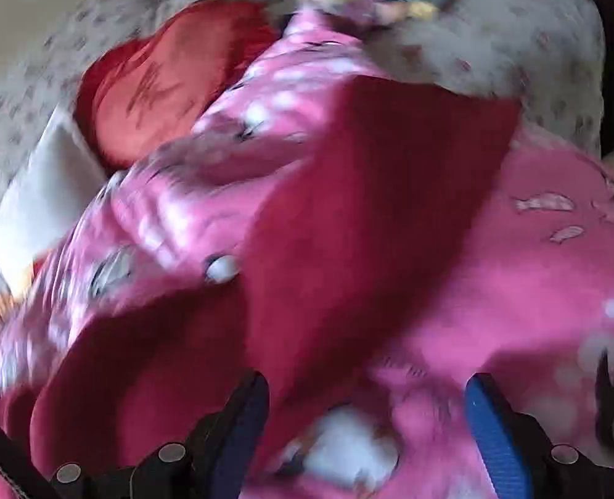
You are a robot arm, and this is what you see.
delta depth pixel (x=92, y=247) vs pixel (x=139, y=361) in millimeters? 157
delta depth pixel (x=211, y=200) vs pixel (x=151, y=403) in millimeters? 76
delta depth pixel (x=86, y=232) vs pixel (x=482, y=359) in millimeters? 244
